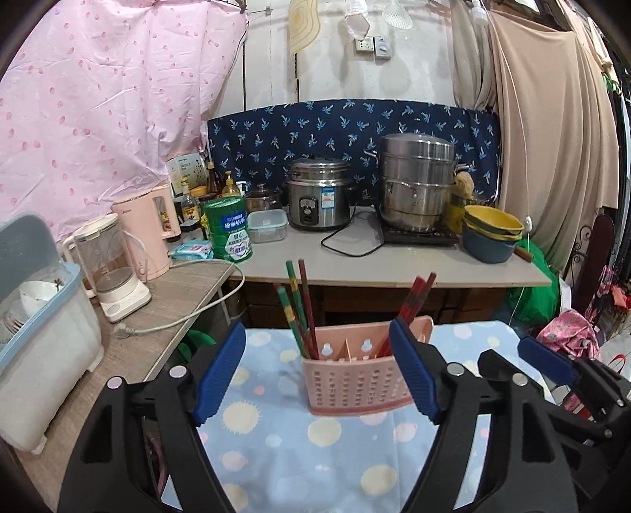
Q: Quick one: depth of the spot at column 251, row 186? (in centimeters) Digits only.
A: 120.0
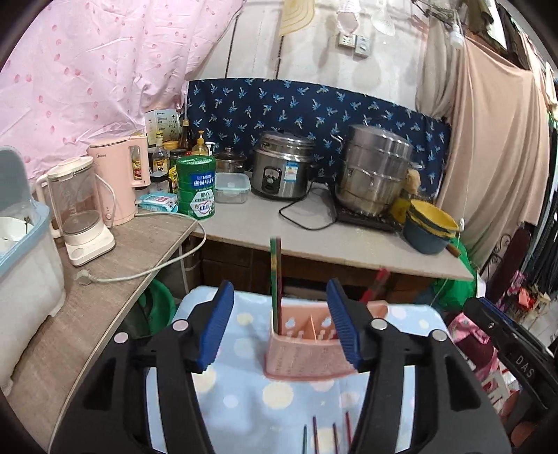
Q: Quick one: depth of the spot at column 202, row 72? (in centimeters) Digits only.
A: 93.5
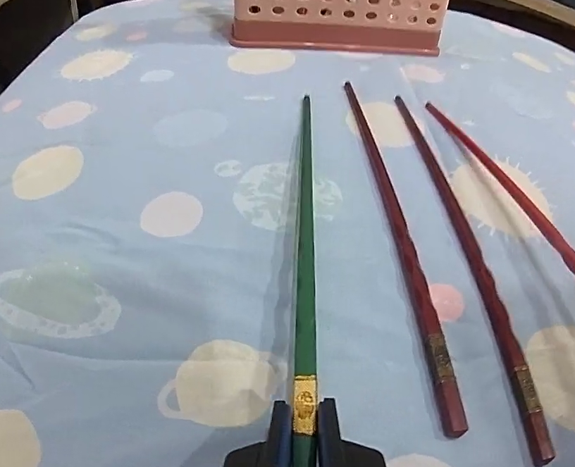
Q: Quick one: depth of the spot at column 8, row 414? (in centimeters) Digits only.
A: 12.6
